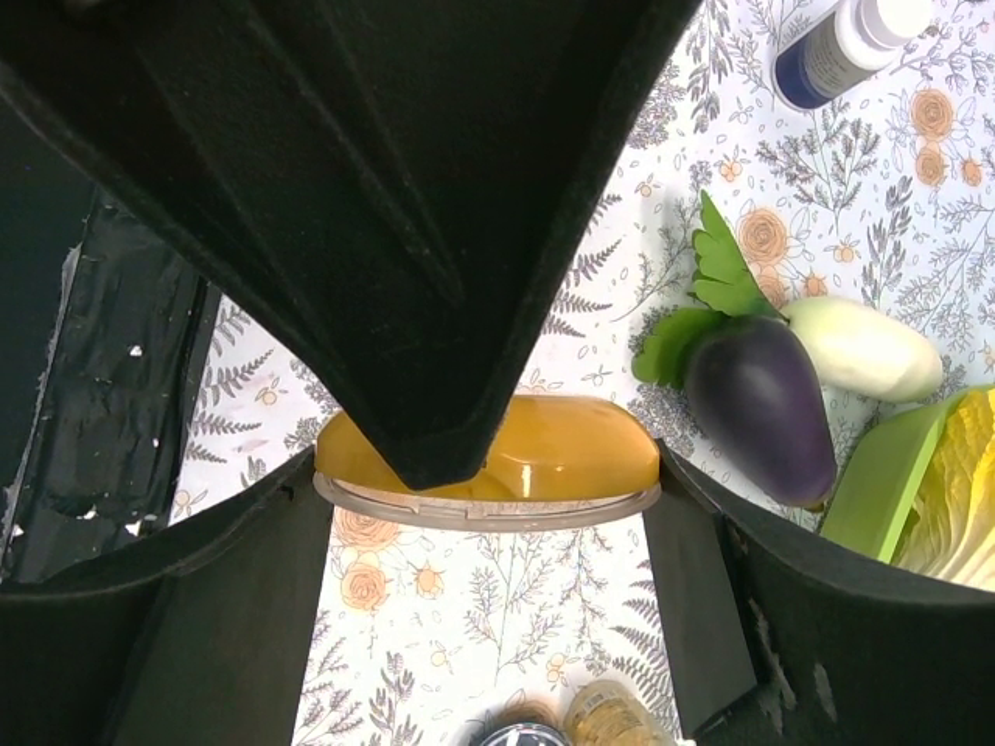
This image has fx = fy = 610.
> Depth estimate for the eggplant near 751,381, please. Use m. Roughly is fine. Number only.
0.35
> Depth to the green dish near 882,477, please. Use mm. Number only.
383
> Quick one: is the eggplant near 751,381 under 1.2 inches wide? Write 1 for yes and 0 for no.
0
